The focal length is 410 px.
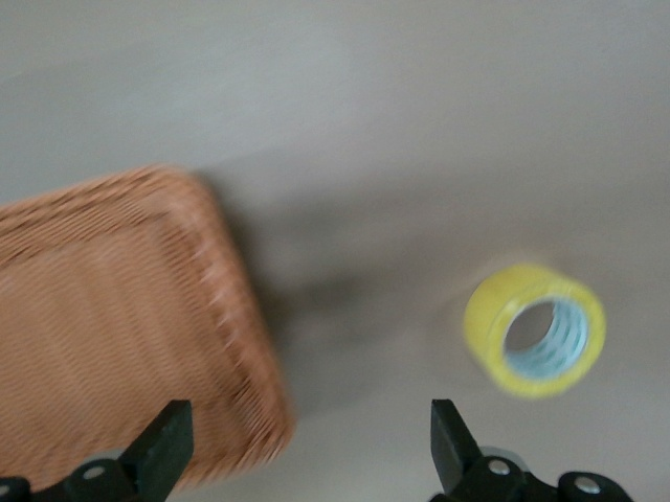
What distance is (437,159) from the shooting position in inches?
13.38

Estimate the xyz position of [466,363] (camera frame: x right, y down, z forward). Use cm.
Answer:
(12.5, 10.5, 39.4)

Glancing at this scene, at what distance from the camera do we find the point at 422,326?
14.88 inches

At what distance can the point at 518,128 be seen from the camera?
341 millimetres

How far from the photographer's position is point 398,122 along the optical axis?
329mm

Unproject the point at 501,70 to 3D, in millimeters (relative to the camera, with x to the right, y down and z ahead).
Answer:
(133, -151, 328)

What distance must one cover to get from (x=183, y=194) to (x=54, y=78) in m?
0.14

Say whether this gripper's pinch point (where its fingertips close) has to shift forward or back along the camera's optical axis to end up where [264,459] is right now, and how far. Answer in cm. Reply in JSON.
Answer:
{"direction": "forward", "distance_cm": 15.7}

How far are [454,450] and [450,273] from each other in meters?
0.26

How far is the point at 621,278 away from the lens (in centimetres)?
39.0

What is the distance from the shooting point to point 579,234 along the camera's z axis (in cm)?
37.3

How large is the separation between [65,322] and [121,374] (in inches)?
2.50

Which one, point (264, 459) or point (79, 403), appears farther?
point (79, 403)

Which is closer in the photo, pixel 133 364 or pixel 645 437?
pixel 133 364

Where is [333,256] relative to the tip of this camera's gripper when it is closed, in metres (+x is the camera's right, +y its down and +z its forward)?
(0.006, -0.061, 0.186)

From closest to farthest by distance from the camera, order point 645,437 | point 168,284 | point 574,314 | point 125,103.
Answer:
point 125,103
point 168,284
point 574,314
point 645,437

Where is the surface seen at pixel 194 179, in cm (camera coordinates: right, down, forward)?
(-11.5, -6.1, 32.2)

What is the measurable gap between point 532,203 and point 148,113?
0.33 meters

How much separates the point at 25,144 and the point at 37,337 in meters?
0.15

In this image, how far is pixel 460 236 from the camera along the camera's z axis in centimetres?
36.0

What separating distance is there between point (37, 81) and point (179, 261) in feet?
0.54

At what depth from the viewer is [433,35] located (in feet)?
1.03

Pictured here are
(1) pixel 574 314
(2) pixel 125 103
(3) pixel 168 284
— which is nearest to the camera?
(2) pixel 125 103

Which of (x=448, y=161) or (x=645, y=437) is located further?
(x=645, y=437)

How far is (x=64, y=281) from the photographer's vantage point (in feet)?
1.06

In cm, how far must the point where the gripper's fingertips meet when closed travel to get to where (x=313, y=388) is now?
22.5

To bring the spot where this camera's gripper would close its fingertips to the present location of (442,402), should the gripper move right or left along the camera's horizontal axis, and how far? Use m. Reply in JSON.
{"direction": "right", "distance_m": 0.047}
